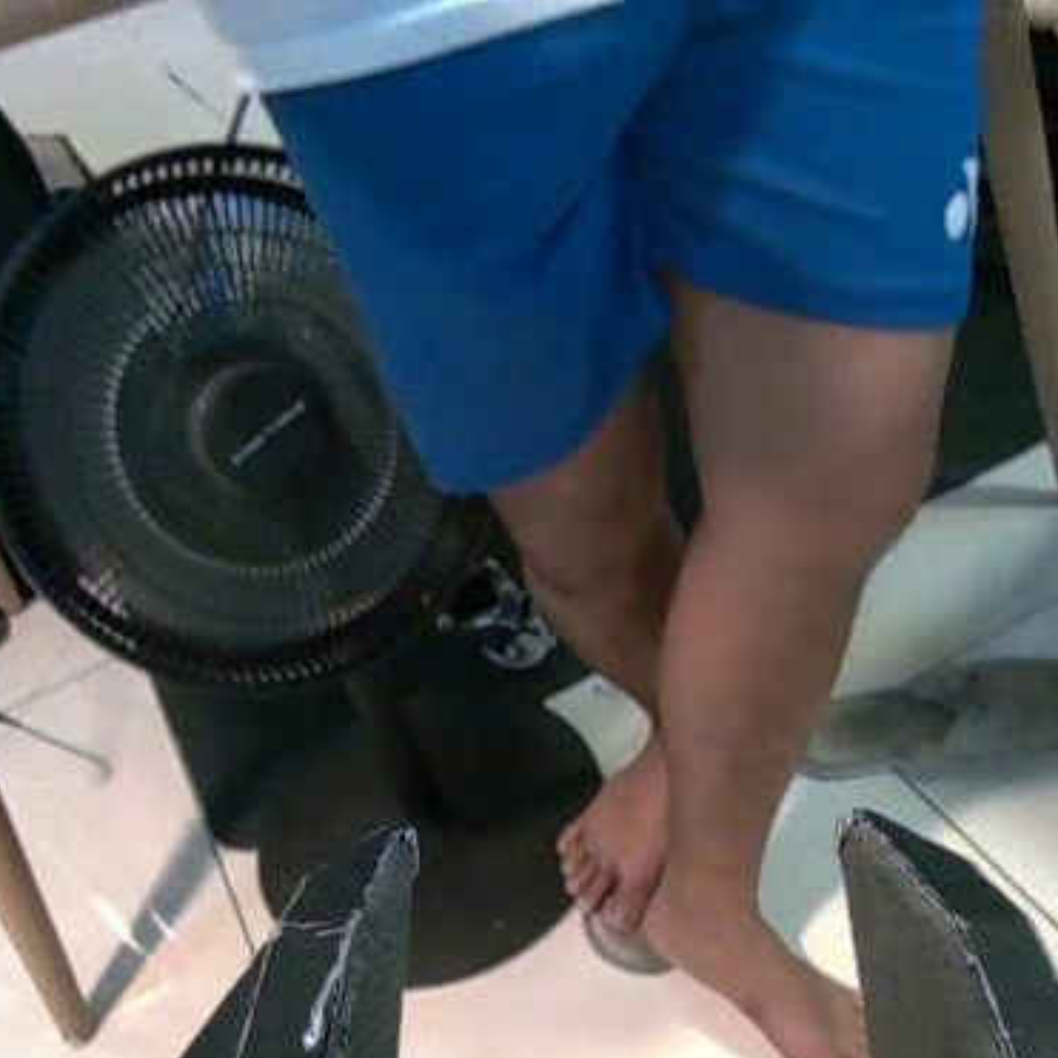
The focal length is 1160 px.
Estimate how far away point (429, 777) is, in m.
0.97
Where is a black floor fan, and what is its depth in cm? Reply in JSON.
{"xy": [206, 489], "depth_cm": 68.5}
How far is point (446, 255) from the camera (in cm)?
48.6
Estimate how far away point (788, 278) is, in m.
0.50
